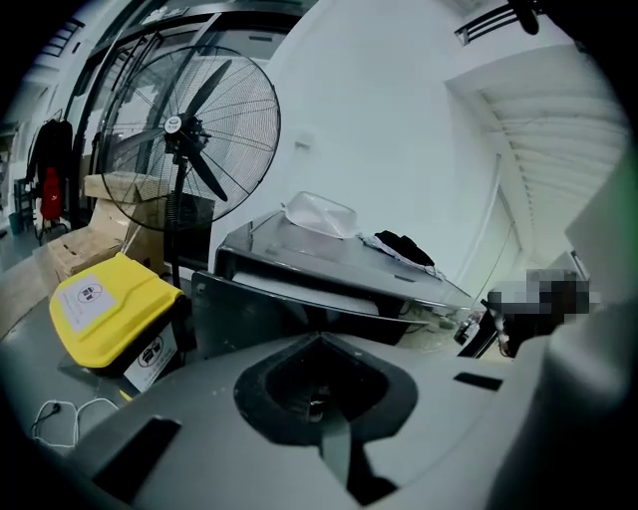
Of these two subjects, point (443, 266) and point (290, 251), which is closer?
point (290, 251)

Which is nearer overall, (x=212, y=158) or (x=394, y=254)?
(x=394, y=254)

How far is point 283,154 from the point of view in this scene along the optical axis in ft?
2.339

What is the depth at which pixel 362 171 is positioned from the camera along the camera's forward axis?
2.654 ft

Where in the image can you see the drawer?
(300, 294)

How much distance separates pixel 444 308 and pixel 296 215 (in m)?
0.327

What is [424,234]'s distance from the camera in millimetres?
1042

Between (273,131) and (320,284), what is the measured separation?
65.1 centimetres

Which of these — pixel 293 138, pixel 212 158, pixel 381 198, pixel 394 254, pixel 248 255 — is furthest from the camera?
pixel 381 198

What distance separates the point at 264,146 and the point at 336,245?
533mm

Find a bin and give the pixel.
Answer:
[104, 305]

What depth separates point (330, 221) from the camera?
35.3 cm

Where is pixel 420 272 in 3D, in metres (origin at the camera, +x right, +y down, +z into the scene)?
(0.263, 0.041, 0.347)

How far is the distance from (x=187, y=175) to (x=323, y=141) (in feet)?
2.323

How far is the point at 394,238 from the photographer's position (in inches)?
20.55

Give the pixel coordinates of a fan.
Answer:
[188, 139]

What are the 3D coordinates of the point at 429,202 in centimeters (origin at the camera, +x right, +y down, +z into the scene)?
(83.2, -41.0, 95.0)

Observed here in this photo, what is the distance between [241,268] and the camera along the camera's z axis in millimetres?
132

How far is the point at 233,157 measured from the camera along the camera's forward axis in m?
0.496

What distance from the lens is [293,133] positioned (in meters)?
0.677
